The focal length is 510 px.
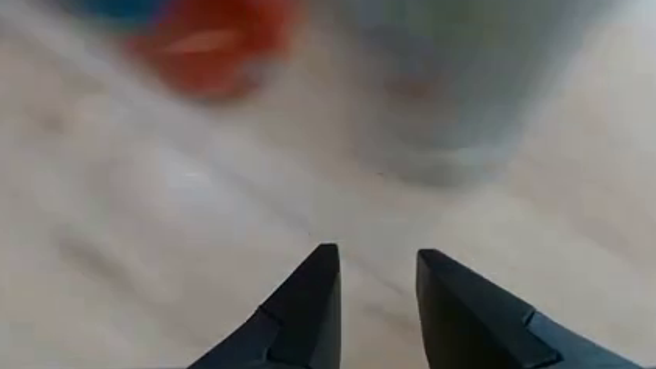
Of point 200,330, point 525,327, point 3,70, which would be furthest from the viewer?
point 3,70

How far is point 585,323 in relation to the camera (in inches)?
11.29

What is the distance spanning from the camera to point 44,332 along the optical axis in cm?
34.7

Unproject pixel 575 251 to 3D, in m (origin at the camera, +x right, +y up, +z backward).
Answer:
(0.148, -0.040, -0.296)

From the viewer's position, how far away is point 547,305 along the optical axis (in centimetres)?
29.3

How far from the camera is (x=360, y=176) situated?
33.0 cm

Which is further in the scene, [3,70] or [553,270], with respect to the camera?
[3,70]

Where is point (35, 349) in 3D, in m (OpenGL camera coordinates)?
(-0.198, -0.112, -0.346)

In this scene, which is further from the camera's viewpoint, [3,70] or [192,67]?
[3,70]

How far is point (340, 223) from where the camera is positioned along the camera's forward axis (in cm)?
32.5

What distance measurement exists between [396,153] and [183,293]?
16.7 cm

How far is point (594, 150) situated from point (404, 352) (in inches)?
6.71

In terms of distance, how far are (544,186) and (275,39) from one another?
20.4 cm

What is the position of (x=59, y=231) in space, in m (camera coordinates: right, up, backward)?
(-0.190, -0.033, -0.362)

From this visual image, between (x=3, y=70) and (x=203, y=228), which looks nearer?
(x=203, y=228)

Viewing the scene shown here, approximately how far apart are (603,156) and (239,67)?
0.790ft

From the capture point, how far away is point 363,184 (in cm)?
32.8

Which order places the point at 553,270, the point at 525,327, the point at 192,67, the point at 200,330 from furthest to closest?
1. the point at 200,330
2. the point at 553,270
3. the point at 192,67
4. the point at 525,327

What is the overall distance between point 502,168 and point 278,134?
0.489 feet

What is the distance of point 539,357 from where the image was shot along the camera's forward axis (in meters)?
0.06

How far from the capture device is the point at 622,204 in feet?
0.97

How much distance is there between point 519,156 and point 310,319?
27.5cm

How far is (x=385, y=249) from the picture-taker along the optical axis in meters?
0.32
